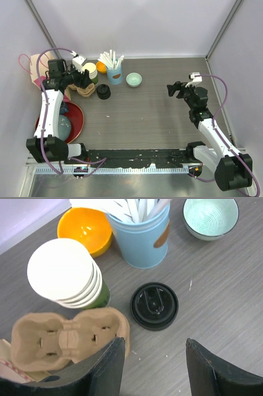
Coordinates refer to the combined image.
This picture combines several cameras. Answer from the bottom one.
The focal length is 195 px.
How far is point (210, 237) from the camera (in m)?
0.38
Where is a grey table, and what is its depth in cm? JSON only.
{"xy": [247, 311], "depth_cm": 41.0}
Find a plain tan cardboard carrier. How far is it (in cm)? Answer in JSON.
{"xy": [65, 338], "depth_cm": 34.4}
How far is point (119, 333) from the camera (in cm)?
33.5
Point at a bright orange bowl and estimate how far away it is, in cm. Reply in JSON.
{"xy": [87, 229], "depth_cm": 42.5}
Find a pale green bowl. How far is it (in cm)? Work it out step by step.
Position in the image: (210, 214)
Opposite edges: (183, 219), (237, 219)
Apparent size = 237 - 183 = 54 px
Physical size ≈ 10.7 cm
Distance = focal length · physical size / apparent size = 195 · 10.7 / 54 = 38.6 cm
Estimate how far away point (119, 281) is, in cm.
42.7
